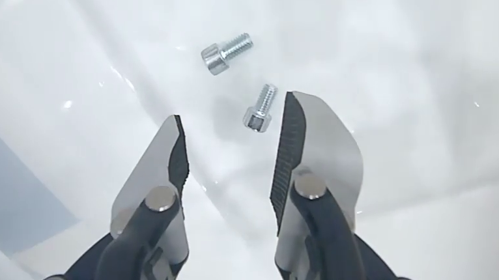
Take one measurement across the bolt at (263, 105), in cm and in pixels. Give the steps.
Actual size ~ 2.6 cm
Endpoints: (252, 129), (274, 85)
Size in the image = sqrt((274 - 252)**2 + (129 - 85)**2) = 49 px
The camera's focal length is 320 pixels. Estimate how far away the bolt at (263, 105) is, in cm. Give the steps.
Distance = focal length * actual size / size in the image = 320 * 2.6 / 49 = 17.0 cm
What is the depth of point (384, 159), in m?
0.171
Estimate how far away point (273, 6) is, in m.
0.140
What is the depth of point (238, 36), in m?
0.149
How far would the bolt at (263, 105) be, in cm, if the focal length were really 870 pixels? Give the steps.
Distance = focal length * actual size / size in the image = 870 * 2.6 / 49 = 46.2 cm
